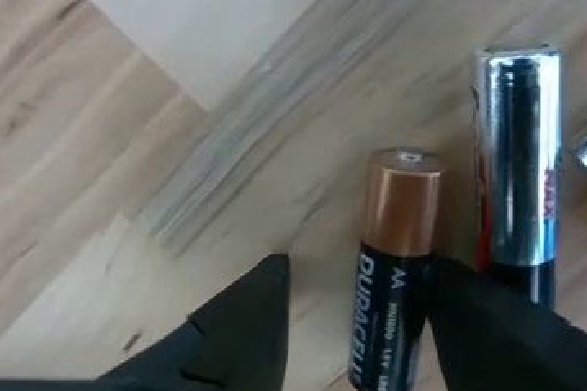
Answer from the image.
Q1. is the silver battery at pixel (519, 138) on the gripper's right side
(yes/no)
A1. yes

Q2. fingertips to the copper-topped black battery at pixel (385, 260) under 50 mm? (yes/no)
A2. yes

